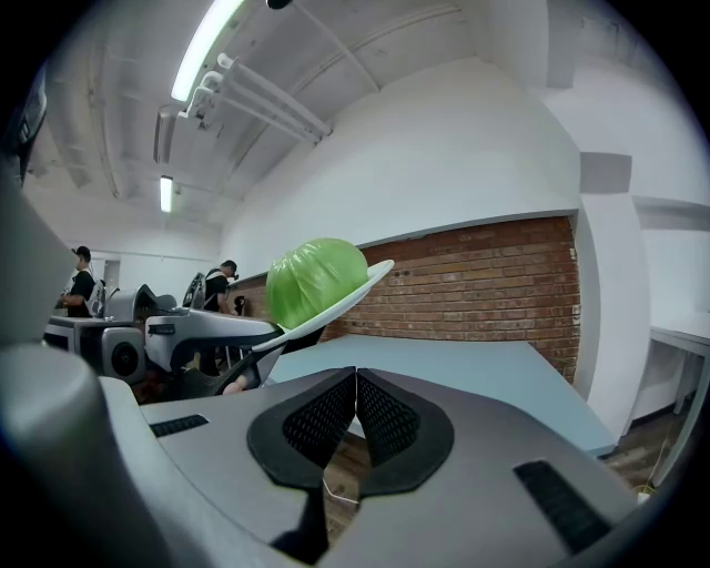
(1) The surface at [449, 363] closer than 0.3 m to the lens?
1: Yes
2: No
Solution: 2
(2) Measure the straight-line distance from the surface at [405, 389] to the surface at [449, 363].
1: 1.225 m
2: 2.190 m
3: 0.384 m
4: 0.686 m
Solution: 4
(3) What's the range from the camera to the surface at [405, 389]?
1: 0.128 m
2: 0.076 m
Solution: 2
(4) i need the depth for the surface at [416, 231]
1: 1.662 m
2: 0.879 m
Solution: 2
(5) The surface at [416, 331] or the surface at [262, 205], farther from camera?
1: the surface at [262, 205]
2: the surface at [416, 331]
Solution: 1
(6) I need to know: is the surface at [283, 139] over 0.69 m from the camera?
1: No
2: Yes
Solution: 2
